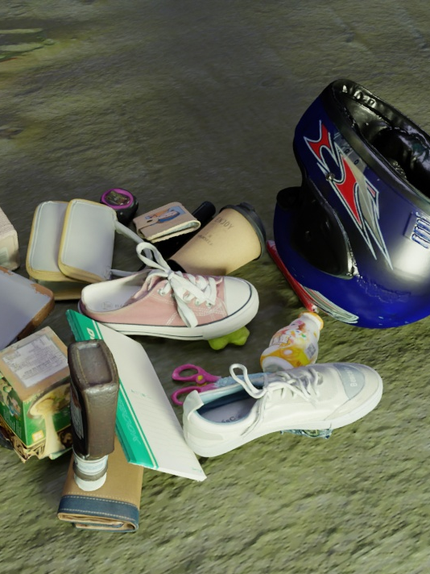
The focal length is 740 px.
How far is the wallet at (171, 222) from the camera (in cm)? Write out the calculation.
Endpoints: (135, 230), (191, 213)
True size ≈ 8.8 cm
Size in pixels = √((191 - 135)² + (230 - 213)²) = 59 px
Depth = focal length · true size / size in pixels = 740 · 8.8 / 59 = 110.4 cm
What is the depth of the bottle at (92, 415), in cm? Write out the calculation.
Endpoints: (90, 340), (97, 489)
True size ≈ 15.3 cm
Size in pixels = √((97 - 90)² + (489 - 340)²) = 149 px
Depth = focal length · true size / size in pixels = 740 · 15.3 / 149 = 76.0 cm
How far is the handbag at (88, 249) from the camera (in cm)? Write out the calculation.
Endpoints: (28, 241), (143, 241)
True size ≈ 16.5 cm
Size in pixels = 143 - 28 = 115 px
Depth = focal length · true size / size in pixels = 740 · 16.5 / 115 = 106.2 cm
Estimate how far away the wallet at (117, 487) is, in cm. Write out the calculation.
Endpoints: (117, 439), (117, 531)
True size ≈ 10.6 cm
Size in pixels = 531 - 439 = 92 px
Depth = focal length · true size / size in pixels = 740 · 10.6 / 92 = 85.3 cm
